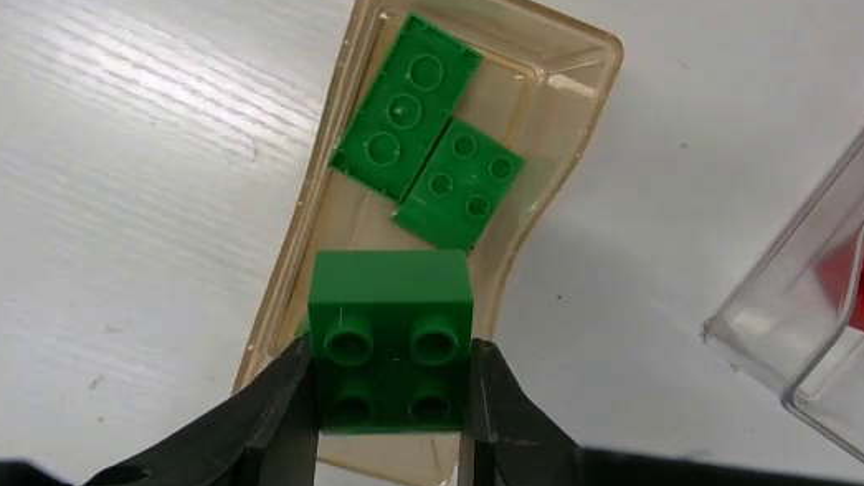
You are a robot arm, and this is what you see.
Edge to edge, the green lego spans 3.3 centimetres.
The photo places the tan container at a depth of 25.5 centimetres.
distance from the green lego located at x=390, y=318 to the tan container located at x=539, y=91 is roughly 16.0 centimetres
